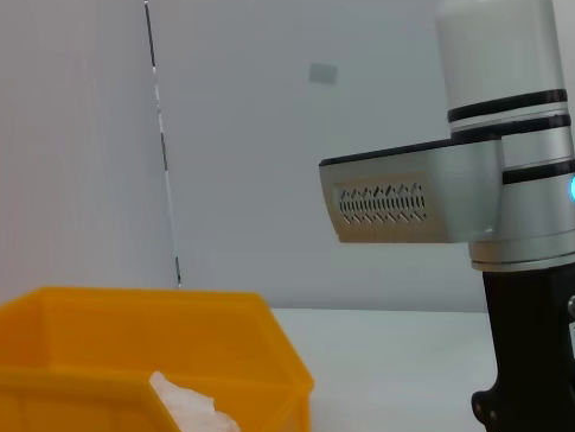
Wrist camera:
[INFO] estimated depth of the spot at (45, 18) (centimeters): 64.9
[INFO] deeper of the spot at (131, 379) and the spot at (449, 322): spot at (449, 322)
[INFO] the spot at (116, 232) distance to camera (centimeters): 74.6
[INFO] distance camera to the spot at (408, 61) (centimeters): 74.1
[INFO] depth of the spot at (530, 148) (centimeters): 34.0
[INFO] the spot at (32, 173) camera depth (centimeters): 62.4
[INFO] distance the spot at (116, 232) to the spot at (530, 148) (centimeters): 50.1
